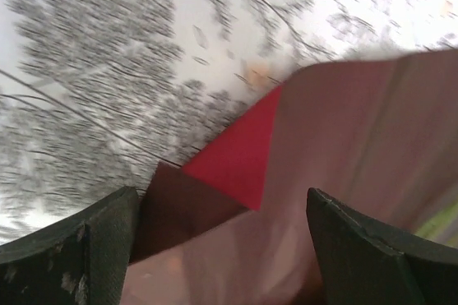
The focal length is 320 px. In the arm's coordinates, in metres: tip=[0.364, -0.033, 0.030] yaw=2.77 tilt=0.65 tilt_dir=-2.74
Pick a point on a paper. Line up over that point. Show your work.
Paper: at (353, 136)
Where the gripper would land: (203, 176)
Error right in the image ≈ 0.100 m
Error up in the image ≈ 0.004 m
Image right, in the arm's axes = (cos(yaw), sin(yaw)) = (cos(2.77), sin(2.77)) = (-0.932, 0.363)
Image up, in the arm's axes = (-sin(yaw), cos(yaw)) = (-0.363, -0.932)
Move = error right × image right + error up × image up = 0.100 × (-0.932, 0.363) + 0.004 × (-0.363, -0.932) = (-0.095, 0.033) m
New position = tip + move = (0.364, -0.033) + (-0.095, 0.033) = (0.269, 0.000) m
Distance to move = √((-0.095)² + 0.033²) = 0.101 m
Lined up already (within 0.02 m)? 0.101 ≥ 0.02, so no
